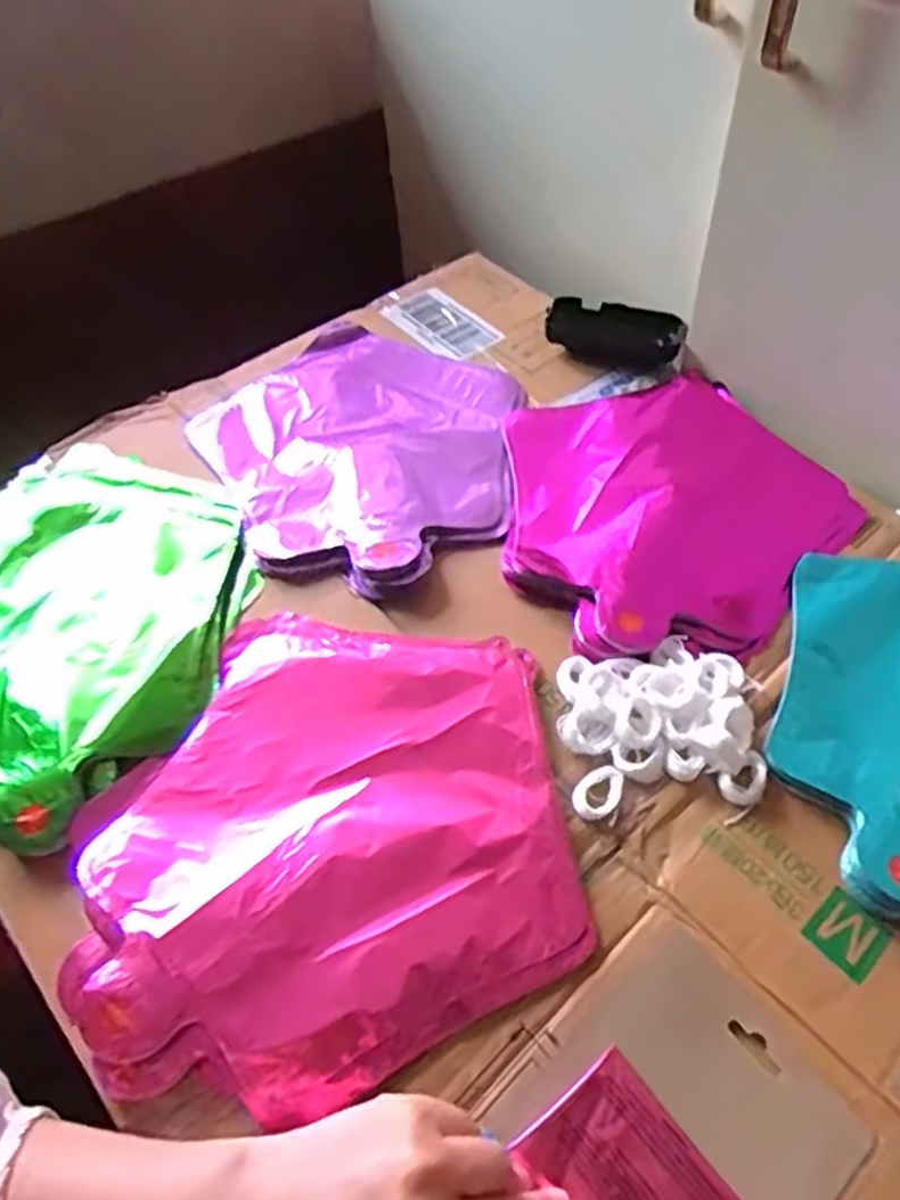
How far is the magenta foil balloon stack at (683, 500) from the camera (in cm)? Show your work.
Endpoints: (511, 516), (866, 516)
Actual span ≈ 24.3 cm
Span in pixels = 866 − 511 = 355 px
Focal length ≈ 800 px
Distance from the camera = focal length × actual span ÷ span in pixels = 800 × 24.3 ÷ 355 = 54.8 cm
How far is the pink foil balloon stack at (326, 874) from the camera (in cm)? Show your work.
Endpoints: (73, 871), (579, 874)
Actual span ≈ 25.9 cm
Span in pixels = √((579 − 73)² + (874 − 871)²) = 506 px
Distance from the camera = focal length × actual span ÷ span in pixels = 800 × 25.9 ÷ 506 = 40.9 cm
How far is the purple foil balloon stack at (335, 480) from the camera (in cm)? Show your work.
Endpoints: (246, 547), (527, 394)
Actual span ≈ 23.0 cm
Span in pixels = √((527 − 246)² + (547 − 394)²) = 320 px
Distance from the camera = focal length × actual span ÷ span in pixels = 800 × 23.0 ÷ 320 = 57.5 cm
